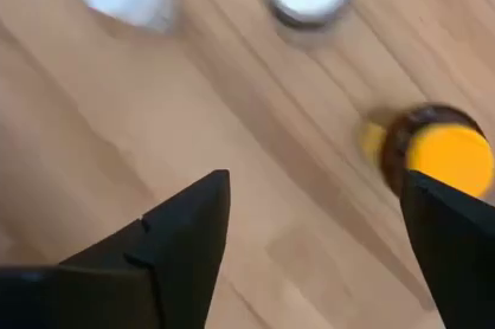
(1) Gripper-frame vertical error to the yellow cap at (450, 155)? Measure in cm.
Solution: 4.3 cm down
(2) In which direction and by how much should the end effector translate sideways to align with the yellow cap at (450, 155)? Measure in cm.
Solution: 8.6 cm to the right
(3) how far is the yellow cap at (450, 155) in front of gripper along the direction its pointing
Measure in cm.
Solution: 10.5 cm
